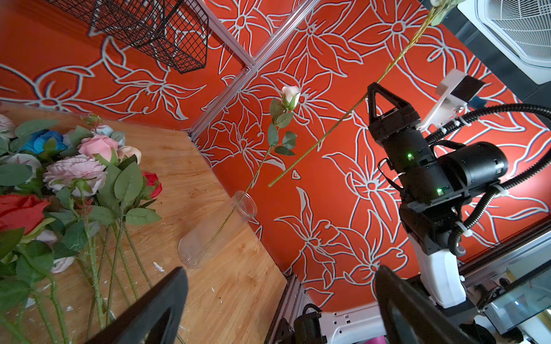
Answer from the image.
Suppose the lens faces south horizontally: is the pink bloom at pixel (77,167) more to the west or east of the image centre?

east

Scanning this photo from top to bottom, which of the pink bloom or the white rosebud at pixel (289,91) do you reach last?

the pink bloom

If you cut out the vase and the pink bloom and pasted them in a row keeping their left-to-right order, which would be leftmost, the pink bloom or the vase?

the pink bloom

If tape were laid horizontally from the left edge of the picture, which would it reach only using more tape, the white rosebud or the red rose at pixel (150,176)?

the white rosebud

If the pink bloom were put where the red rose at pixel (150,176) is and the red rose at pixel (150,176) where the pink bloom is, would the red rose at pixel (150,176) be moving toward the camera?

yes

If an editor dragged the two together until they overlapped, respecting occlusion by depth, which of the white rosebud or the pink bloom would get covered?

the white rosebud

